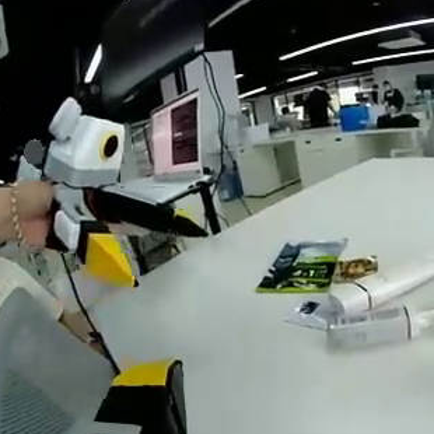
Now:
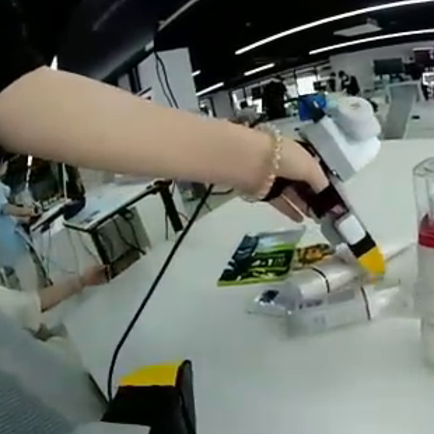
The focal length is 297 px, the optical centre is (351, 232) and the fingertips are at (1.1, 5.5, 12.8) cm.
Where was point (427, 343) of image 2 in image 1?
out of view
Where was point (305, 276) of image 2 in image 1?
[348, 291]
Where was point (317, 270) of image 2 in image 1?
[359, 286]
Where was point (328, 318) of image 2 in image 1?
[369, 335]
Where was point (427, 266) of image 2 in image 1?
out of view
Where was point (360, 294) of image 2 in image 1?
[403, 314]
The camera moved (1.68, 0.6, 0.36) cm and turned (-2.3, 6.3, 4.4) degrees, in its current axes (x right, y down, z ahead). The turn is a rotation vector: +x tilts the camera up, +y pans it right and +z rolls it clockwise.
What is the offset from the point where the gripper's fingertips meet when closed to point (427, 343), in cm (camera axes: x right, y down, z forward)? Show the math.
Match in image 1: out of view, so can't triangulate
Estimated depth: about 22.4 cm
Right of the camera: about 6.2 cm
Down from the camera: about 9.1 cm
From the fingertips = (right, down, depth) - fingertips = (6.2, 9.1, 22.4) - (1.1, 5.5, 12.8) = (5.1, 3.6, 9.6) cm
Between the fingers? no
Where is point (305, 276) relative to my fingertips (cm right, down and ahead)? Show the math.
Match in image 1: (348, 291)
Lens distortion: too large to triangulate
Estimated depth: about 33.5 cm
Right of the camera = (x - centre x) * depth / focal length = (305 - 351) * 33.5 / 297 = -5.2 cm
Down from the camera = (y - centre y) * depth / focal length = (276 - 232) * 33.5 / 297 = 5.0 cm
From the fingertips = (right, down, depth) - fingertips = (-5.2, 5.0, 33.5) - (1.1, 5.5, 12.8) = (-6.3, -0.5, 20.7) cm
Between the fingers? no
